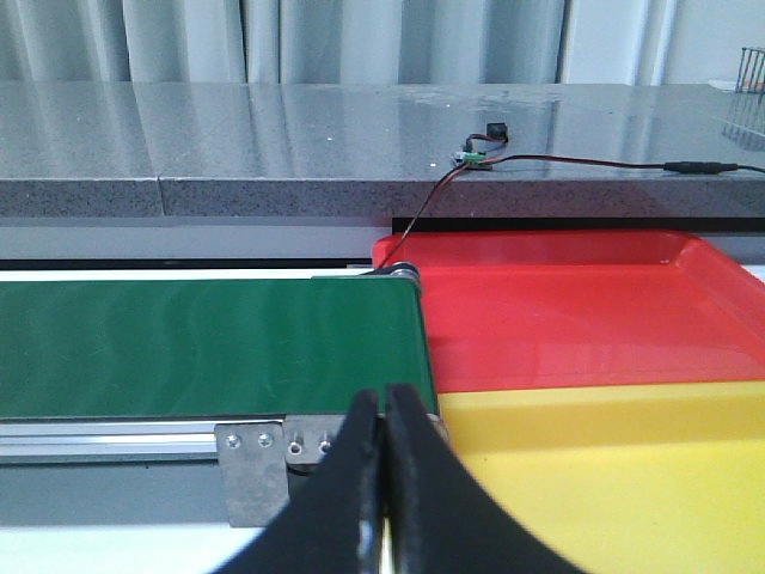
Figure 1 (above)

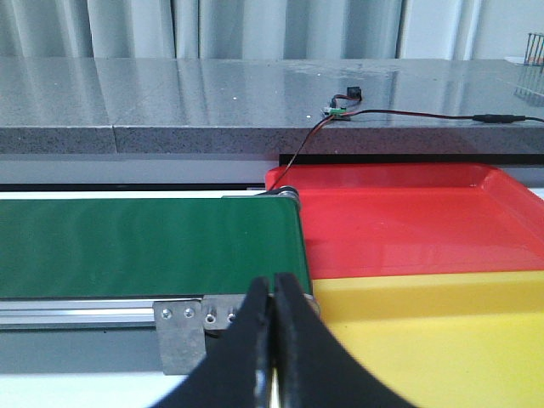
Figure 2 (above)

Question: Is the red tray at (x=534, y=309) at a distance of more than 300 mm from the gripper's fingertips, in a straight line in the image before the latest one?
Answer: yes

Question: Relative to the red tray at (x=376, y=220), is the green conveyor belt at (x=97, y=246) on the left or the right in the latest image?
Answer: left

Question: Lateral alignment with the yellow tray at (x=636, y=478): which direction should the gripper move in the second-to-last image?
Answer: right

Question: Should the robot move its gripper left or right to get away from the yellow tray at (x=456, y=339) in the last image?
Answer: left

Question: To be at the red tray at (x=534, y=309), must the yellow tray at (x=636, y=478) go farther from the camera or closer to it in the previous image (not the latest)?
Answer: farther

